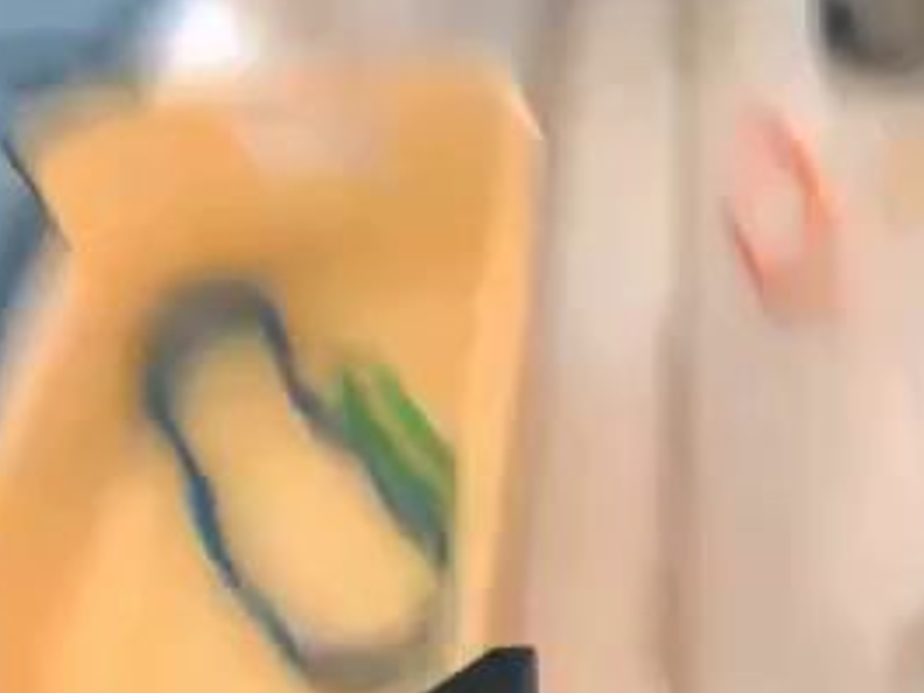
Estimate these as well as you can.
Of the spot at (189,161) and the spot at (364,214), the spot at (189,161) is higher.
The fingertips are 16 cm off the work surface.
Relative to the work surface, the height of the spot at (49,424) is 4 cm.
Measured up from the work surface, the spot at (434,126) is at 6 cm.
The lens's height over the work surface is 27 cm.
